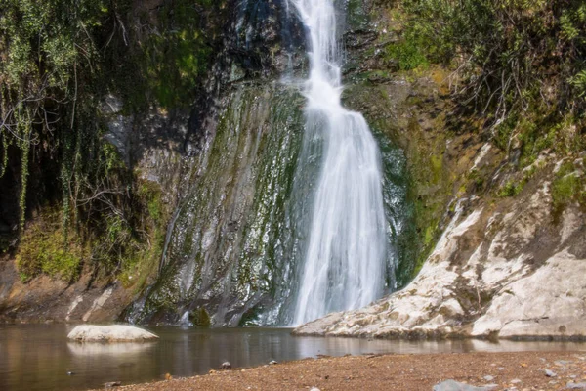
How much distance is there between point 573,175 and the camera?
9.57 meters

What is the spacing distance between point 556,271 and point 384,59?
977 cm

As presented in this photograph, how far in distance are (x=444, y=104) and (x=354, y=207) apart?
11.3ft

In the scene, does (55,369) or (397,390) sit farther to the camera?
(55,369)

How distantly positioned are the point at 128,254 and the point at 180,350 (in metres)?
8.35

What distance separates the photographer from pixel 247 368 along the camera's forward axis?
21.1 ft

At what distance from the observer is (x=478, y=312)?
872cm

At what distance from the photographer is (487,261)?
9516 millimetres

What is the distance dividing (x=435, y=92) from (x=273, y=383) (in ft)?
38.3

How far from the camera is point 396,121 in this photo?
15305 mm

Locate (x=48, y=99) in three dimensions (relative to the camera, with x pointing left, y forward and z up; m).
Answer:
(5.81, 16.08, 2.29)

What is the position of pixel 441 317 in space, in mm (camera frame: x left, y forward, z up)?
(-1950, 8859, -1592)

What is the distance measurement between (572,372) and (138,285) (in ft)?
39.0

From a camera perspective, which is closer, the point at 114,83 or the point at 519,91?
the point at 519,91

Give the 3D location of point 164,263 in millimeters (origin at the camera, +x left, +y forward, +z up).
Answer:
(2869, 15117, -1516)

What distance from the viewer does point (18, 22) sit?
14922mm

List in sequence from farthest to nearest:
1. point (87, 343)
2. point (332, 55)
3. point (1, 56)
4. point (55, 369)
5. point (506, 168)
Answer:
point (332, 55), point (1, 56), point (506, 168), point (87, 343), point (55, 369)

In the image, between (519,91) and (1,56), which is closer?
(519,91)

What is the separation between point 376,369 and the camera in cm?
568

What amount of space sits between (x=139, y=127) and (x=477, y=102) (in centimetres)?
841

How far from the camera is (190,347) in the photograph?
8656 mm

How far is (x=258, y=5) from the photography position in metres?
18.7

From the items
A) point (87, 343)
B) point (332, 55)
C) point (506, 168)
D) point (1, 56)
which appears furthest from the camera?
point (332, 55)
